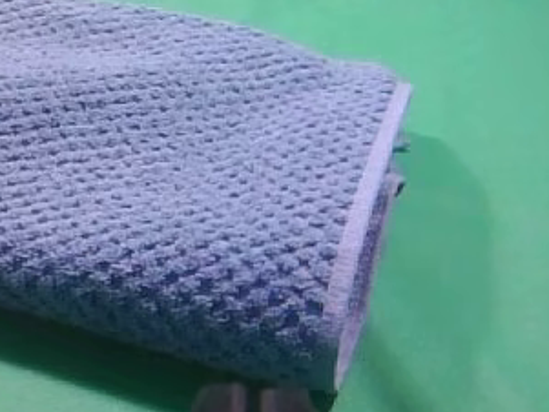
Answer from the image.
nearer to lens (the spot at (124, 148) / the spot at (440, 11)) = the spot at (124, 148)
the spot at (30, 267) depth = 29.3 cm
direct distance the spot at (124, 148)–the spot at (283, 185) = 6.7 cm
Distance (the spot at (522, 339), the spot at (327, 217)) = 8.7 cm
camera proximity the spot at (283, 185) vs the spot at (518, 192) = the spot at (283, 185)
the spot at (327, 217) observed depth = 30.4 cm
